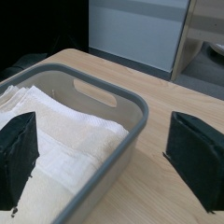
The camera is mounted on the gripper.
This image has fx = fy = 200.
The camera sees the towels seen at (42, 140) at a depth of 24.3 centimetres.
Seen from the camera, the spot at pixel (132, 63) lies at a depth of 153.7 centimetres.
The z-distance from the camera to the spot at pixel (120, 83) is 43.2 centimetres.
The distance from the camera to the spot at pixel (47, 159) comes out to 22.4 centimetres.
From the look of it, the spot at pixel (135, 75) is 45.6 centimetres from the camera.
Straight-line distance, the spot at pixel (47, 159) to the towels seen at (42, 140): 3.0 centimetres.
Along the camera's viewing axis, the spot at pixel (183, 185) is 26.7 centimetres out.
